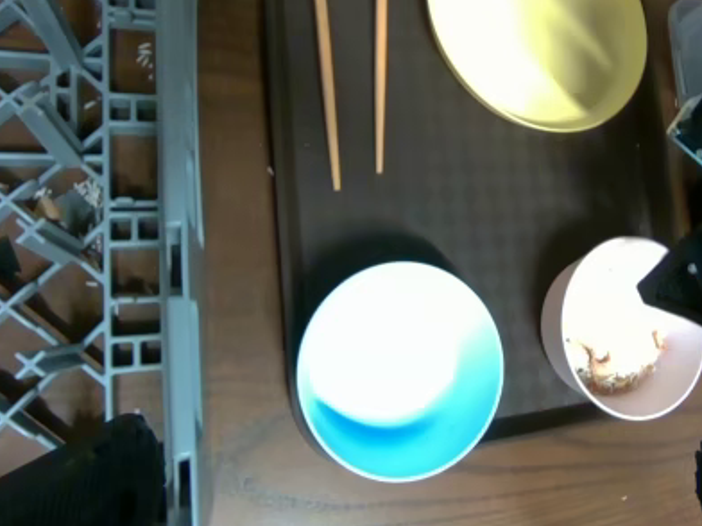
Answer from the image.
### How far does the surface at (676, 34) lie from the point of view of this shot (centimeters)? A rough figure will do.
45 centimeters

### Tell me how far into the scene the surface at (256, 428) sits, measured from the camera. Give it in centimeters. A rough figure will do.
35 centimeters

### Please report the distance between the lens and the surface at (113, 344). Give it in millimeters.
326 millimeters

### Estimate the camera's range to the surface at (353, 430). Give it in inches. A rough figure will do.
14 inches

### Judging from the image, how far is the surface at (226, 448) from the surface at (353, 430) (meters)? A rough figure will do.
0.07 meters

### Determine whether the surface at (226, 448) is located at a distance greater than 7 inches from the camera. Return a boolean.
true

